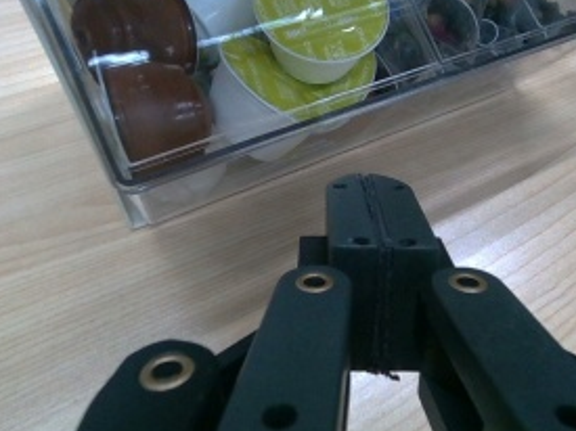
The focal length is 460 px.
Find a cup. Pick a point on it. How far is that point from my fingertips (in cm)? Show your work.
Where the fingertips would meet: pixel (375, 228), depth ≈ 11.2 cm
Cup: pixel (323, 26), depth ≈ 17.5 cm
Forward = object depth - fingertip depth = 17.5 - 11.2 = 6.3 cm
Right of the fingertips ≈ -1.4 cm
Down from the fingertips ≈ -7.7 cm
Distance = √(forward² + right² + down²) = √(6.3² + (-1.4)² + (-7.7)²) = 10.0 cm
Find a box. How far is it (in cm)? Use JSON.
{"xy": [237, 72], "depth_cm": 16.6}
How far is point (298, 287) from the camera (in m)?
0.076
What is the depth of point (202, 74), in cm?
20.1
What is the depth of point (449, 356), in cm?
7.0
